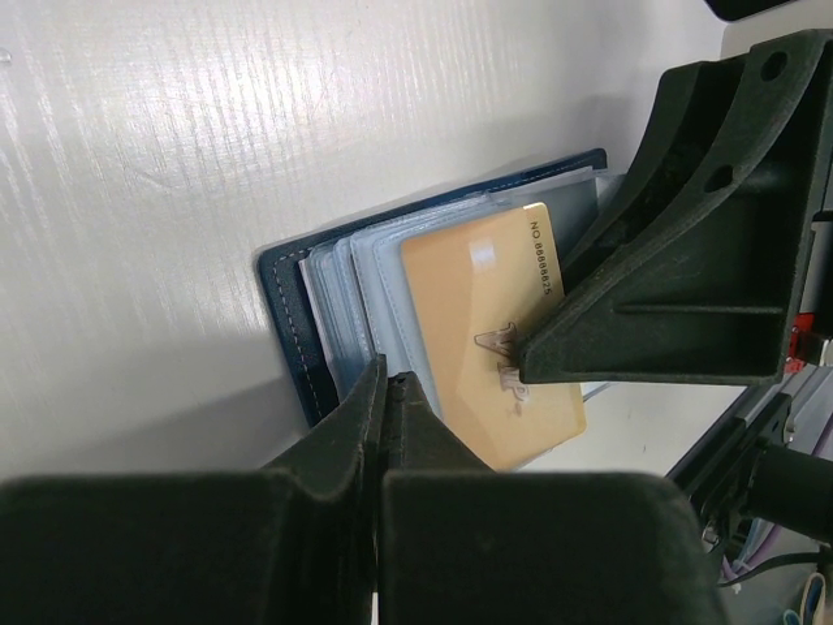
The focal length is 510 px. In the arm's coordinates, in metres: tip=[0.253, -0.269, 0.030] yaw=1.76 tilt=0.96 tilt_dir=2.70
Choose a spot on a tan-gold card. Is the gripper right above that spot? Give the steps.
Tan-gold card: at (484, 276)
Spot straight below the gripper: (363, 371)
Gap right in the picture: about 0.032 m
Gap up in the picture: about 0.029 m
Picture right, in the arm's axes = (cos(yaw), sin(yaw)) = (cos(1.76), sin(1.76)) = (-0.188, 0.982)
Picture up, in the arm's axes = (-sin(yaw), cos(yaw)) = (-0.982, -0.188)
Move = gap right * picture right + gap up * picture up = 0.032 * (-0.188, 0.982) + 0.029 * (-0.982, -0.188) = (-0.034, 0.026) m
Target = tip + move = (0.253, -0.269) + (-0.034, 0.026) = (0.219, -0.243) m
Length of the move = sqrt((-0.034)^2 + 0.026^2) = 0.043 m
Lined up (within 0.02 m)? 0.043 >= 0.02, so no
